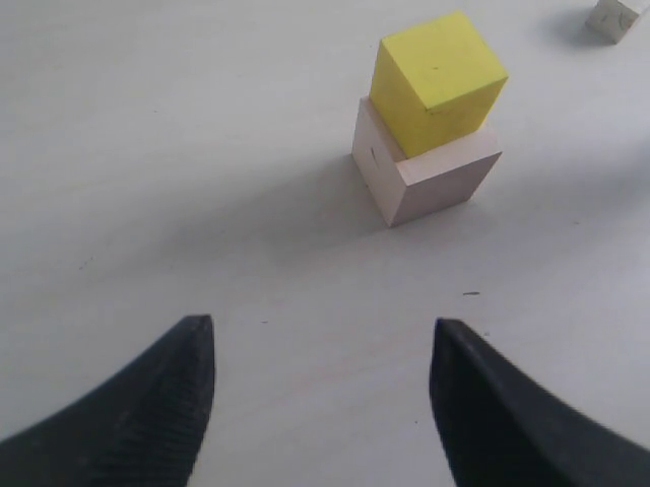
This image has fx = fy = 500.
(1) Checking alignment with the small wooden cube seen at (428, 183): does the arm go left or right?
Solution: Right.
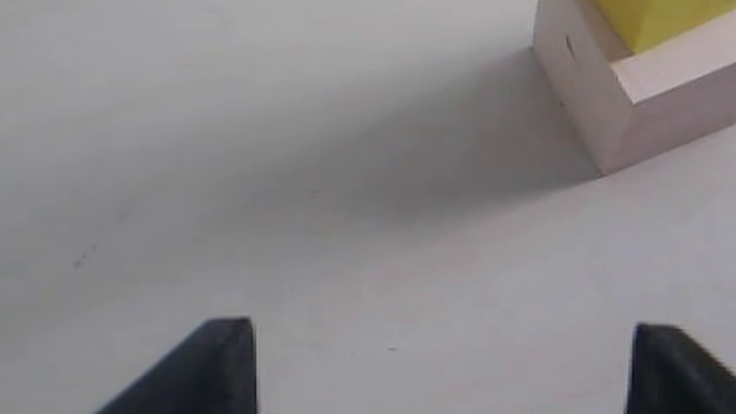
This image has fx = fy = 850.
(2) Checking alignment with the small wooden cube seen at (636, 108): does the arm go left or right?
Solution: Right.
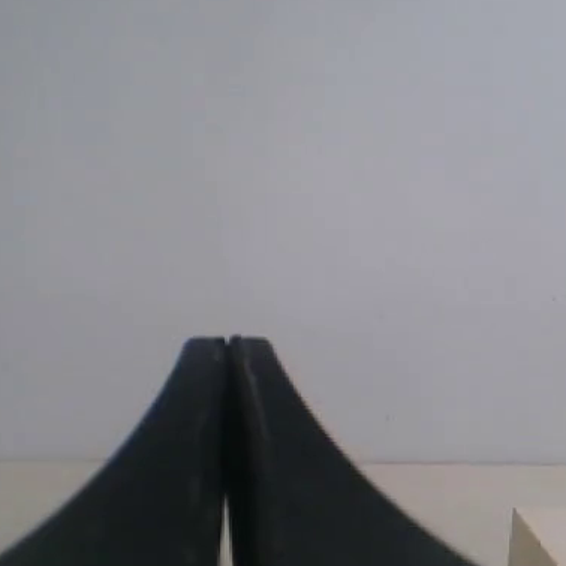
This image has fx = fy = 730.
(3) Checking alignment with the large pale wooden cube seen at (560, 547): does the arm go left or right?
Solution: Right.
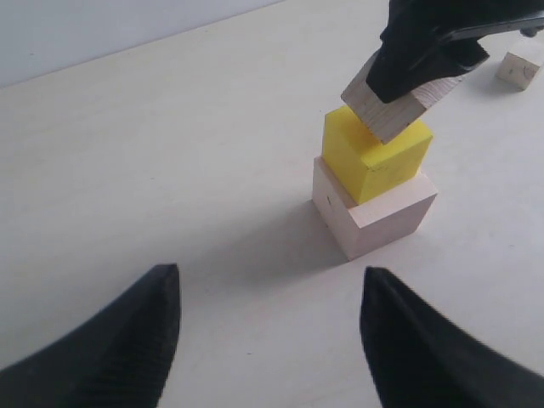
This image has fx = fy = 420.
(4) Checking alignment with the yellow cube seen at (369, 167): does the arm go left or right?
Solution: Right.
